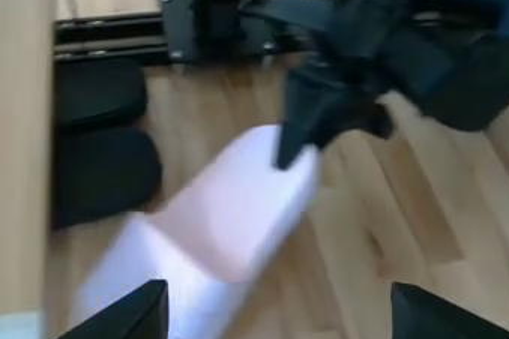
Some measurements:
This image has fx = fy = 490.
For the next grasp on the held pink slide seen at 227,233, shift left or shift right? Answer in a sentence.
The side of the gripper that the held pink slide seen at 227,233 is on is the left.
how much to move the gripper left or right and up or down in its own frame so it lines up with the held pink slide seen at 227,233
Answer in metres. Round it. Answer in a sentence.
It's 0.02 m left and 0.07 m down in the gripper's frame.
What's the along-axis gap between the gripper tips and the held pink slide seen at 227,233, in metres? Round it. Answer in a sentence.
The approach-axis offset between the TCP and the held pink slide seen at 227,233 is 0.24 m.
